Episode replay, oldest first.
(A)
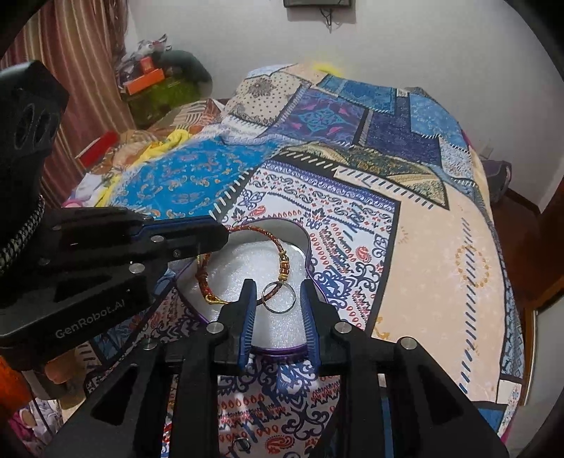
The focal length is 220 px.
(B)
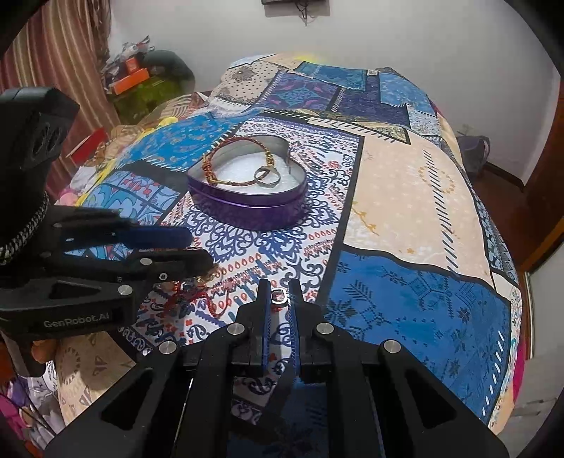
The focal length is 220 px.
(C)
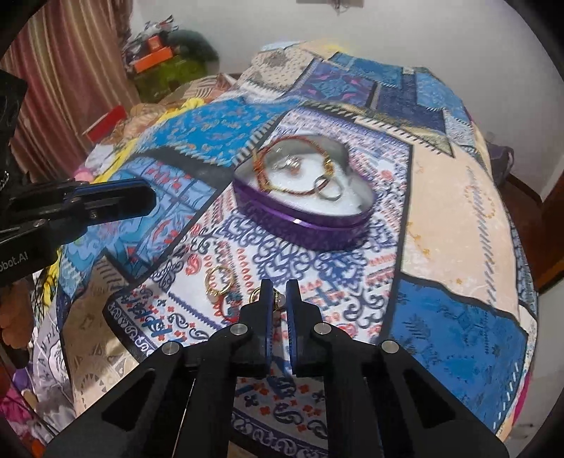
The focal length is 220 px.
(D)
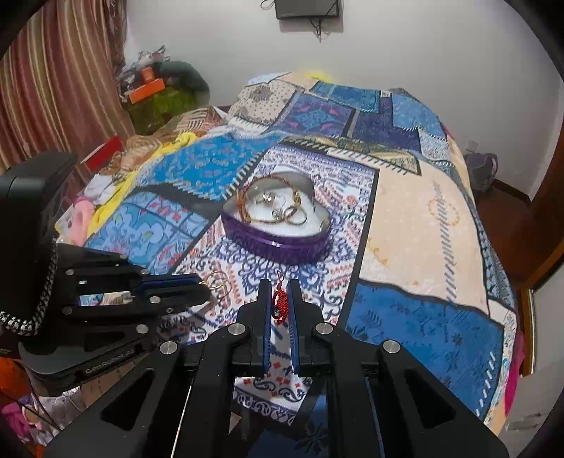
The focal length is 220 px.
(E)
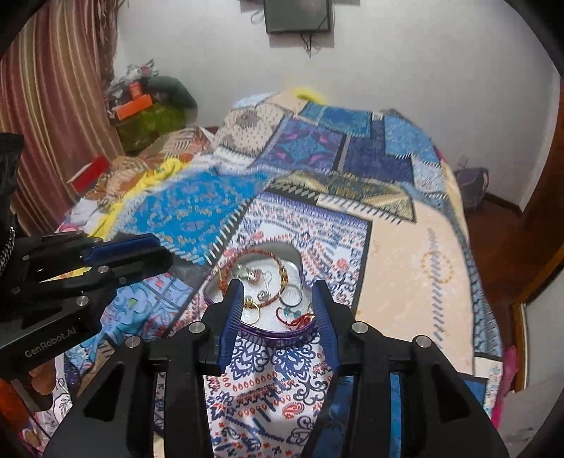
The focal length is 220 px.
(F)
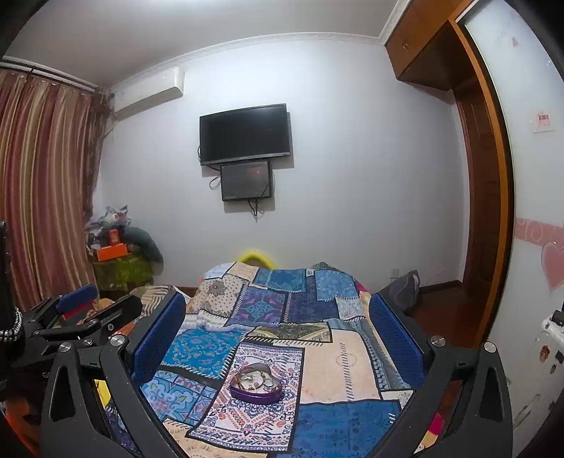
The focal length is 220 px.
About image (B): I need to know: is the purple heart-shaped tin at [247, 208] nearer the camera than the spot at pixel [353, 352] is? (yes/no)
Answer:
no
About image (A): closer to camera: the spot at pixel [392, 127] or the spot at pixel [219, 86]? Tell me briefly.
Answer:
The spot at pixel [392, 127] is closer to the camera.
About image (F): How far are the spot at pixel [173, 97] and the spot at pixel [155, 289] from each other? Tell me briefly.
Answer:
That's roughly 67.5 in.
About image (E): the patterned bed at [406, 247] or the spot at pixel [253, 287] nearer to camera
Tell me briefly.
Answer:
The spot at pixel [253, 287] is the nearer one.
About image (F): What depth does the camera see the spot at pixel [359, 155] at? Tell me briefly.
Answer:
62.0 in.
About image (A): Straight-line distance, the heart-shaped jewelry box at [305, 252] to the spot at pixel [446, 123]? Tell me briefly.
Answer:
It comes to 25.2 in.
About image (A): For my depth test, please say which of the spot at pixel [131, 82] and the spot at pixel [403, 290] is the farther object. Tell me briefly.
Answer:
The spot at pixel [131, 82] is deeper.
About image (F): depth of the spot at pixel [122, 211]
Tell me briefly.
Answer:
I'd say 72.5 in.
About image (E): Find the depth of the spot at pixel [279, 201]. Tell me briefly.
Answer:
Around 12.2 in.
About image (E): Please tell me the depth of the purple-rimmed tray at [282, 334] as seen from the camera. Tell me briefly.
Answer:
Depth: 6.1 in.
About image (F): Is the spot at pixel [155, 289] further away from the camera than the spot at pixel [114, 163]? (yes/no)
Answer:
no
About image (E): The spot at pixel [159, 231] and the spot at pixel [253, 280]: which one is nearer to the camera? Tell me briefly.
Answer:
The spot at pixel [253, 280], I think.
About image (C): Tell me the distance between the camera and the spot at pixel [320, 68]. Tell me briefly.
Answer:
About 19.3 in.
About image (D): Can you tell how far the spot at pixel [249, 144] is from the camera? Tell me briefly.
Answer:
15.4 in.
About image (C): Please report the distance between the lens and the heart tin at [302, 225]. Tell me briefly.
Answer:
Estimated at 5.3 in.
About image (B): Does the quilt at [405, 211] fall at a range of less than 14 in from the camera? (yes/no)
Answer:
yes
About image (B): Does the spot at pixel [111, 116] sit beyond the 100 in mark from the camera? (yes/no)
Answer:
no
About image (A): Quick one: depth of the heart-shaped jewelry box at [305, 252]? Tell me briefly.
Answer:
Roughly 6.1 in.
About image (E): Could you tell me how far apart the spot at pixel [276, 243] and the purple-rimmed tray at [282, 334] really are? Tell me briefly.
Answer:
Looks like 3.7 in.
